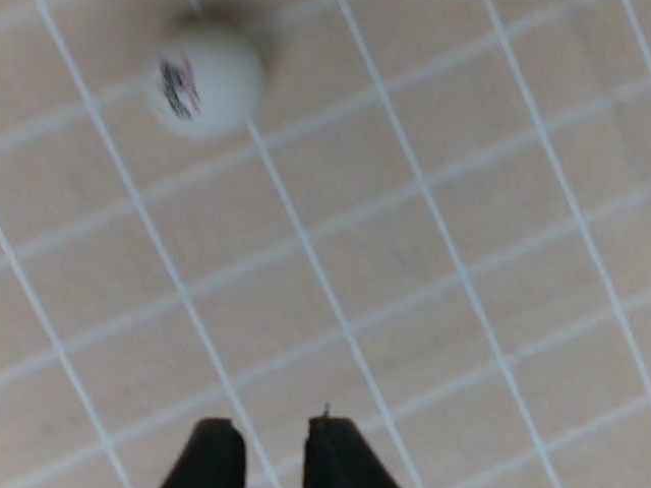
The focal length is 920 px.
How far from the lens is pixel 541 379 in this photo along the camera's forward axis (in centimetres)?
35.8

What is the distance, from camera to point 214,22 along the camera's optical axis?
0.978 ft

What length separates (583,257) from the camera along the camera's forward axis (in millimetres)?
356

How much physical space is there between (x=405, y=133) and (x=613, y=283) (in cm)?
10.0

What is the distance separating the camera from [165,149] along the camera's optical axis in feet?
1.056

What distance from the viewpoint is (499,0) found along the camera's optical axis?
1.116ft

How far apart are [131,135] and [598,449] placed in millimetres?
215

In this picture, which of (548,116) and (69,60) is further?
(548,116)

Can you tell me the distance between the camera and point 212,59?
0.938ft

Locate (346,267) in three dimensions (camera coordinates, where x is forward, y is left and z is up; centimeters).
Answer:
(33.8, -0.8, -0.9)

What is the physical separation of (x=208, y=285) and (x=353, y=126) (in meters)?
0.078

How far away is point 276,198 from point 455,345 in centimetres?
8.8

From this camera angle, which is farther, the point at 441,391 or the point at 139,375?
the point at 441,391

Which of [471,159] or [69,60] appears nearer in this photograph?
[69,60]

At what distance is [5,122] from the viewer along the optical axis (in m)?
0.311

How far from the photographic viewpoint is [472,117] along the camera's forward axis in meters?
0.342

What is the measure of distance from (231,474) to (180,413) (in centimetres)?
24.1

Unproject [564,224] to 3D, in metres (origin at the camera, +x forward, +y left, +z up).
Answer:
(0.353, -0.089, 0.007)

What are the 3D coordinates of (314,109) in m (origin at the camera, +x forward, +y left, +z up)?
(0.331, 0.004, 0.048)

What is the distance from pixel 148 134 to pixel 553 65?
0.150 metres

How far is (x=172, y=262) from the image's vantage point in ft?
1.069
